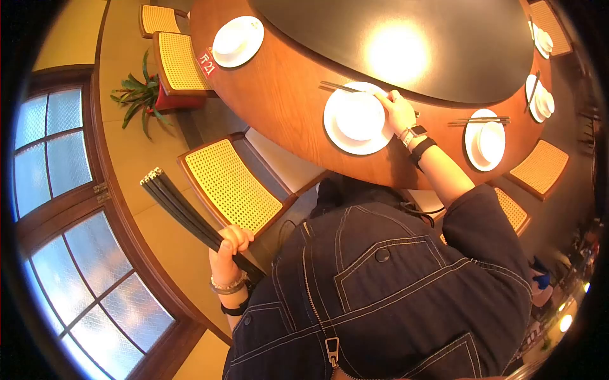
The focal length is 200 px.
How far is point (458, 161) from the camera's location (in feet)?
1.464

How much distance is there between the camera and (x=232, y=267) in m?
0.253

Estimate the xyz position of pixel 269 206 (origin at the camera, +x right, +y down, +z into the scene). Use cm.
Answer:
(-16.3, 11.0, 74.3)

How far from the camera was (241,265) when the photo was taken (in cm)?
28.1

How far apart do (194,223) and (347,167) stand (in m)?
0.410

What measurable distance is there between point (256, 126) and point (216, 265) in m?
0.416

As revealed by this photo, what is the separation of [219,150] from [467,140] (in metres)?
0.865

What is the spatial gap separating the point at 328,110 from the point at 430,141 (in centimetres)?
25.7

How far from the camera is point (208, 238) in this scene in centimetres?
22.5

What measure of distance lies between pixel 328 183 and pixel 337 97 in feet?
2.952

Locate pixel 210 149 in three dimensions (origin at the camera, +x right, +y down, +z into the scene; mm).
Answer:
(-384, -106, 669)

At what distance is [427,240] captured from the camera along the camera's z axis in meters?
0.169

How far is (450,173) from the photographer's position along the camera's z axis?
302 millimetres

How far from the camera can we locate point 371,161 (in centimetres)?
51.0

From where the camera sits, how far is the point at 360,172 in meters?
0.521

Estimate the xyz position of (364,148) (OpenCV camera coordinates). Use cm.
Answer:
(14.1, -7.8, 49.9)

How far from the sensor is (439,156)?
0.324 m
